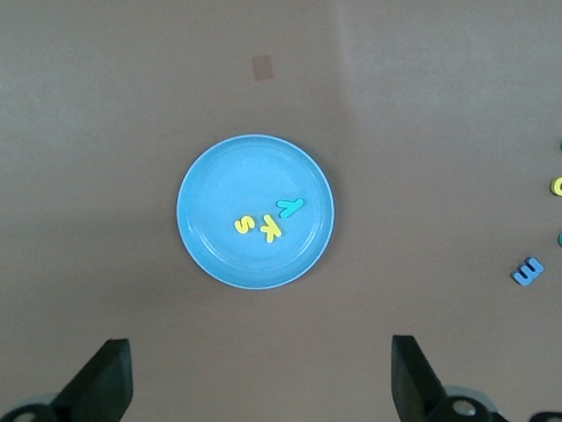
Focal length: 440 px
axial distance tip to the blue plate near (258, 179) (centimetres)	40.9
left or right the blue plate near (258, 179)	left
